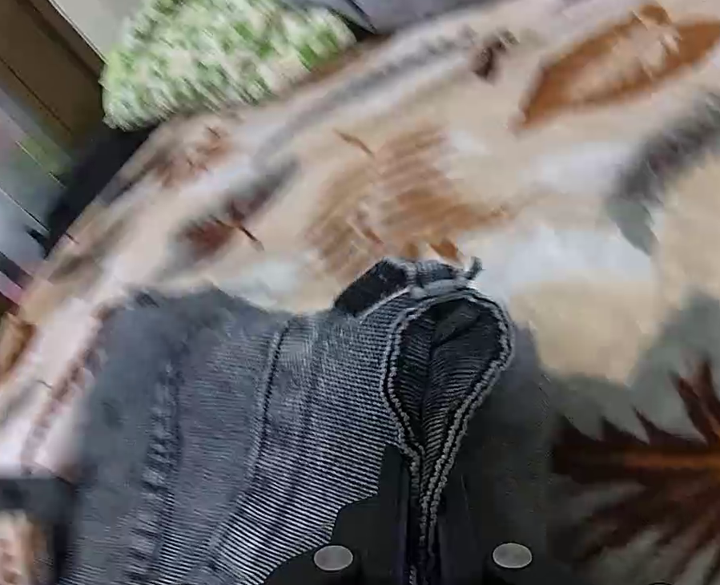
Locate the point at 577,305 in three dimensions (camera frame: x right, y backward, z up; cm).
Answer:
(8.0, -16.9, -0.4)

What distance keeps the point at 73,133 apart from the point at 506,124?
1070mm

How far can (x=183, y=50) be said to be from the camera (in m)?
0.559

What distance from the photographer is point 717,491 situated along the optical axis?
0.110 m

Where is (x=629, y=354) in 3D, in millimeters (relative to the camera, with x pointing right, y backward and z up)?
(94, -152, -21)

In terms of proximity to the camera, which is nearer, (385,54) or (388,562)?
(388,562)

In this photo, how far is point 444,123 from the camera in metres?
0.319

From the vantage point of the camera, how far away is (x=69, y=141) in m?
0.967

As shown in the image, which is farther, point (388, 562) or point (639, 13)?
point (639, 13)

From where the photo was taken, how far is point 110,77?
2.292 feet

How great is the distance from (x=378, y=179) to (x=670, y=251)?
192 millimetres

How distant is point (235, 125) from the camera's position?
544 millimetres

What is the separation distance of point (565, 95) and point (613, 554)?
25.9 cm

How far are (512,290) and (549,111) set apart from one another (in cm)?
14.6

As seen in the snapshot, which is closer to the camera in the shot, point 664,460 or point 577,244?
point 664,460

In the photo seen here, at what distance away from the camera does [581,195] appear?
0.663 feet

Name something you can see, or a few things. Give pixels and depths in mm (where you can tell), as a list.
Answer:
- pants (262,408)
- green patterned cloth (222,15): 507 mm

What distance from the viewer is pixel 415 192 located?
28.5 centimetres
